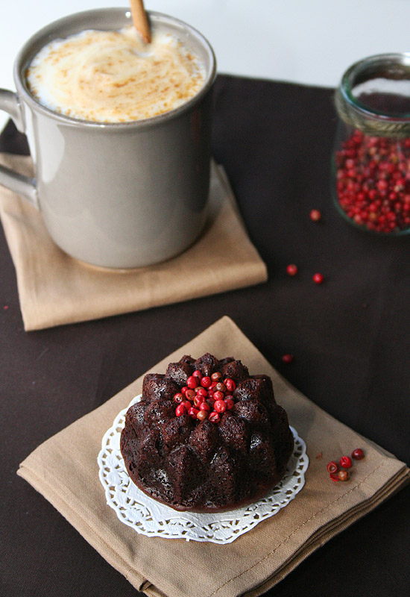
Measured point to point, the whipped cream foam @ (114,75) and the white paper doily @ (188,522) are 22.0 cm apart.
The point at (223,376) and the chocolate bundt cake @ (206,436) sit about 3.8 cm from each other.
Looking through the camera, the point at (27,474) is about 45.0 cm away.
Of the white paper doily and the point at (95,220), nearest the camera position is the white paper doily.
